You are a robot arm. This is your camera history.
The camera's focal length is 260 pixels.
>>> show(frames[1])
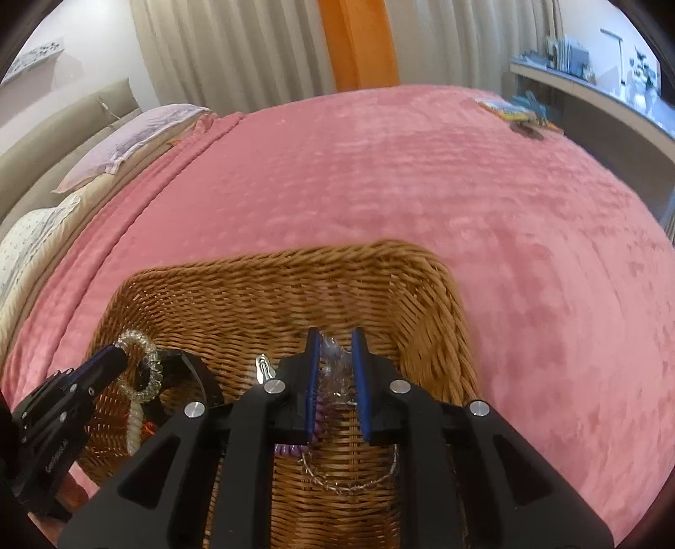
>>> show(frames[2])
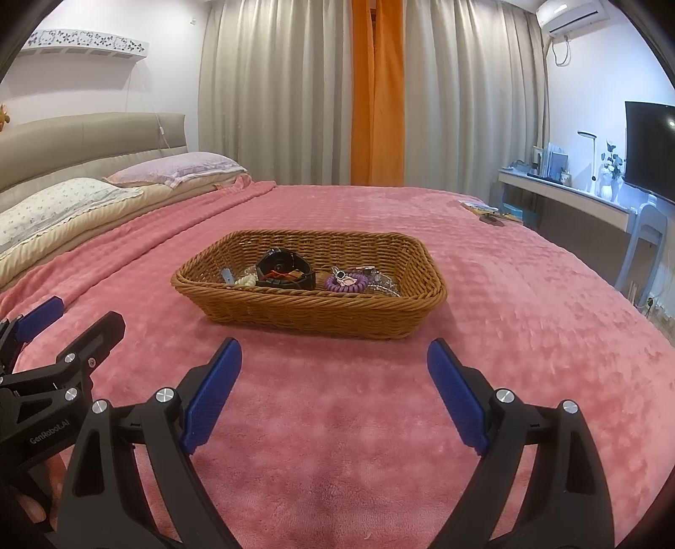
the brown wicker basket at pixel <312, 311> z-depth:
231 mm.
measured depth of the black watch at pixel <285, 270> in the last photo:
317 mm.
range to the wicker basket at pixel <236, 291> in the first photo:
183 mm.
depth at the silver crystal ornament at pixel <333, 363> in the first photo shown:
146 mm.
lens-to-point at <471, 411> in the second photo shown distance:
67 mm.
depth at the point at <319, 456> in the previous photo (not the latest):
123 mm.
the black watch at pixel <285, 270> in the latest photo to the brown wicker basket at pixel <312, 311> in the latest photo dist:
103 mm.
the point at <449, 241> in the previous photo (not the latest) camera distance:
231 mm.
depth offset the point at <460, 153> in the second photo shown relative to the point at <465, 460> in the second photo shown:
1649 mm.
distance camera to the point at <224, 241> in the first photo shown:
304 mm.
